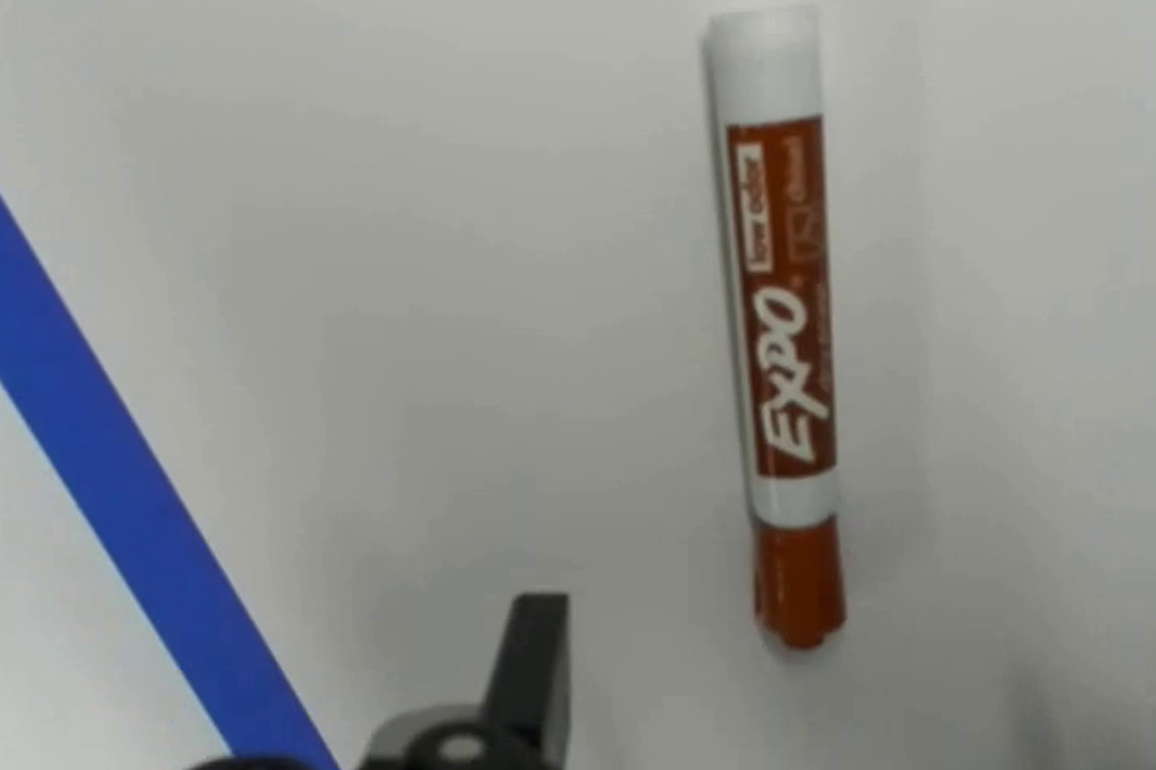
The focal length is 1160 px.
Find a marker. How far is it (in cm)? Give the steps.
Location: (760, 43)
Opposite edges: (760, 11), (795, 648)
Size in pixels = √((795 - 760)² + (648 - 11)²) = 638 px
Actual size ≈ 11.8 cm
Depth = focal length · actual size / size in pixels = 1160 · 11.8 / 638 = 21.5 cm
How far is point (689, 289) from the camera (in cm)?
21.6
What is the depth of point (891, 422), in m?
0.221
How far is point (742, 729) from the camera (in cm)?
25.4
